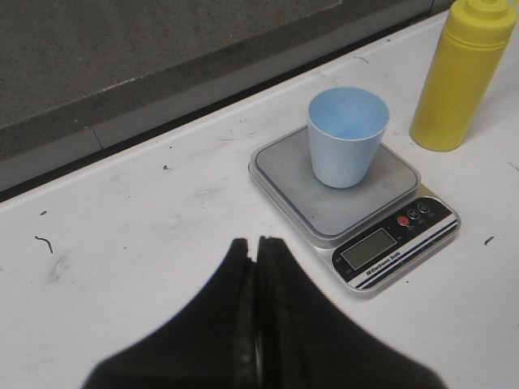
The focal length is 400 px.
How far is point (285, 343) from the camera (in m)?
0.071
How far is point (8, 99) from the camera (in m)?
0.446
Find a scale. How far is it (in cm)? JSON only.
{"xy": [374, 228], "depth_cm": 40.4}
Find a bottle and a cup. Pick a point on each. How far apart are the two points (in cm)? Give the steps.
Bottle: pixel (478, 27), depth ≈ 37.7 cm
Cup: pixel (349, 117), depth ≈ 40.6 cm
Gap across the image ≈ 14.0 cm
Depth gap = 40.6 - 37.7 = 2.9 cm
Distance = sqrt(gap across the image^2 + depth gap^2) = sqrt(14.0^2 + 2.9^2) = 14.3 cm
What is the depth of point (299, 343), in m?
0.066
